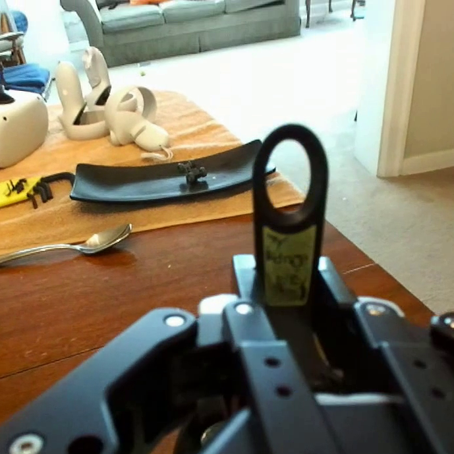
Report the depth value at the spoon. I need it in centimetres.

54 centimeters

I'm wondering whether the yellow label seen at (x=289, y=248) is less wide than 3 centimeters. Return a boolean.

true

